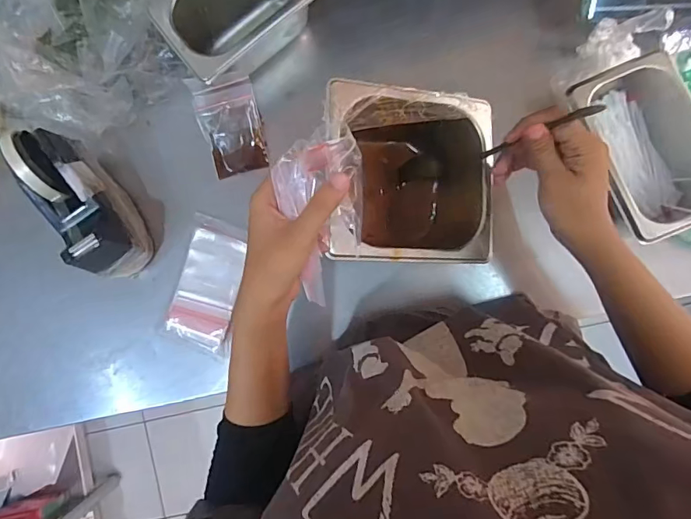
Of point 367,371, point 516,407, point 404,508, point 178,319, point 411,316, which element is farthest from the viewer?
point 178,319

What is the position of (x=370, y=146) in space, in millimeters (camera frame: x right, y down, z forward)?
(25, -120, 492)

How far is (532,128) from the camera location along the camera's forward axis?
0.385 meters

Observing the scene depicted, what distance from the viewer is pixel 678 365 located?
1.282ft

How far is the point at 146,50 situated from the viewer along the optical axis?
1.699 ft

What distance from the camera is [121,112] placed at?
0.514m

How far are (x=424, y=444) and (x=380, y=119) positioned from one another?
0.285 meters

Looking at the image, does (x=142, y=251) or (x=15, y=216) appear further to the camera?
(x=15, y=216)

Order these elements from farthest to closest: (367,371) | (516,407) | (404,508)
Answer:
(367,371), (516,407), (404,508)

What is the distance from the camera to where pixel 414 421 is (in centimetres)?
27.1

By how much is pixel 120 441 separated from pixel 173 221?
1226 mm

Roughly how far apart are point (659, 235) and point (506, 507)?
366 millimetres

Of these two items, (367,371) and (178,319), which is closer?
(367,371)

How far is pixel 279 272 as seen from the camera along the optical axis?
34.0 cm

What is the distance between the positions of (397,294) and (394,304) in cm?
1.2

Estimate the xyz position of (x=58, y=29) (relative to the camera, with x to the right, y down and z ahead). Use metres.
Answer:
(-0.365, -0.292, 0.547)

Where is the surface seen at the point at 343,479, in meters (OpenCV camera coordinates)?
(-0.002, 0.119, 0.252)

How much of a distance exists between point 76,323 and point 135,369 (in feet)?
0.362

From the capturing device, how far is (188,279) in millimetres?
548

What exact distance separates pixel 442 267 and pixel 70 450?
1.340 meters

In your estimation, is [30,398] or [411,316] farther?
[30,398]

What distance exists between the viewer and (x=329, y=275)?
1.797ft

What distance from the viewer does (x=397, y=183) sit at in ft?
1.705
